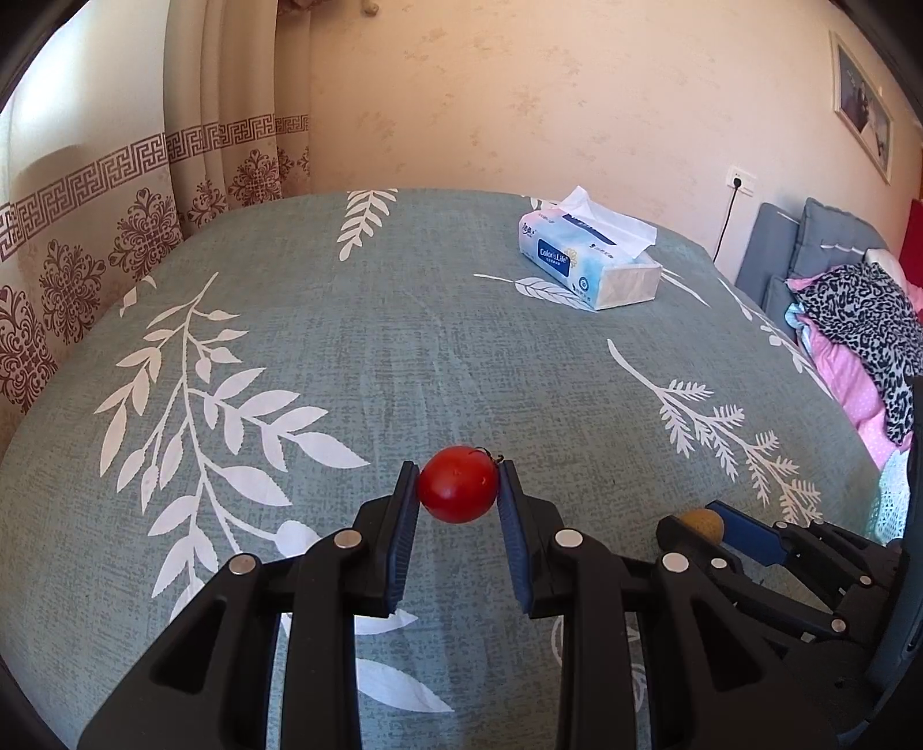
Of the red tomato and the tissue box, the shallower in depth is the red tomato.
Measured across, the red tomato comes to 1.1 inches.
